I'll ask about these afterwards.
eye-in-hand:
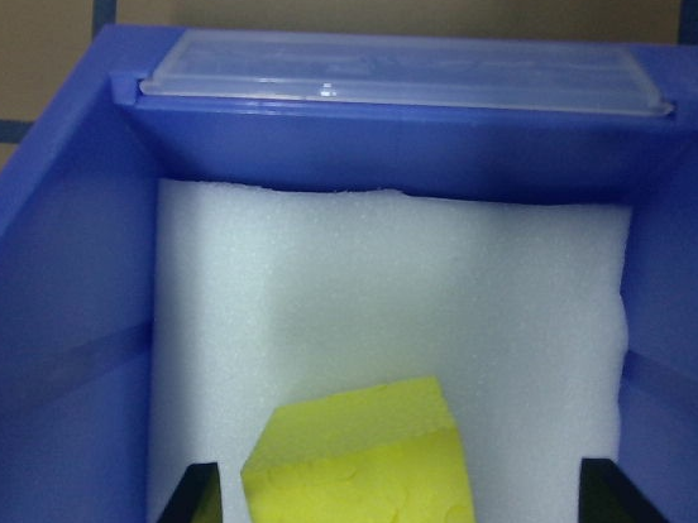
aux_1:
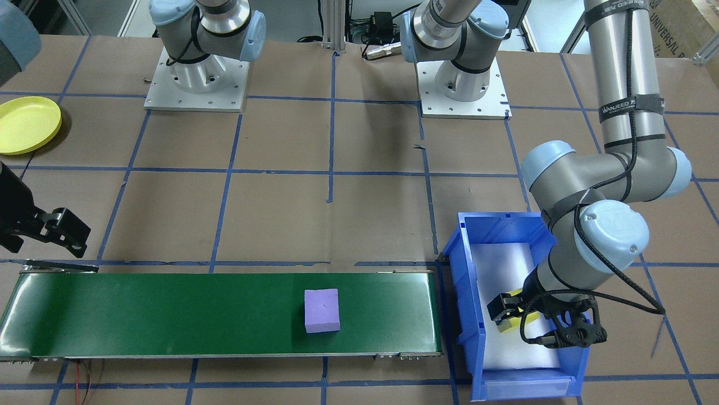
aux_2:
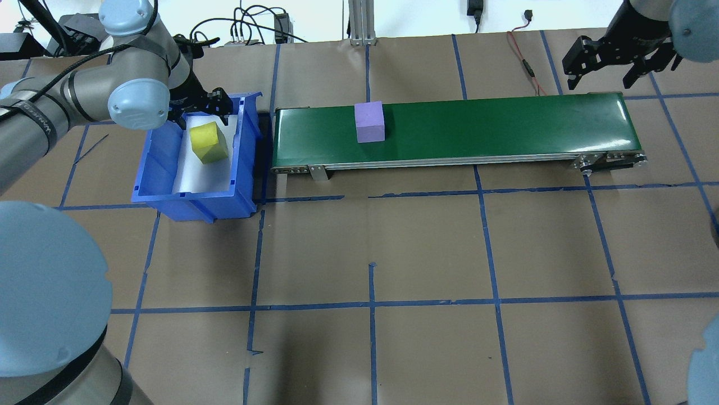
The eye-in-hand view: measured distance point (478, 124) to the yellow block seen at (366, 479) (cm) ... 11.0
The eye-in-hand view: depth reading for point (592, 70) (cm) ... 19.1
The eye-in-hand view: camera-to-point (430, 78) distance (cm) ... 18.8
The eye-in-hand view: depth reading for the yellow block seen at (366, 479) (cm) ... 15.6
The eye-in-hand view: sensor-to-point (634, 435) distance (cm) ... 20.5
